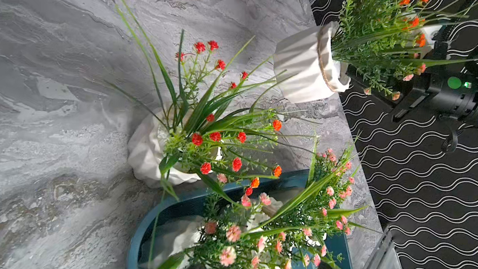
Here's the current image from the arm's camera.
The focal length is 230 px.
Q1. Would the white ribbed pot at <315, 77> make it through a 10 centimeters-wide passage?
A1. yes

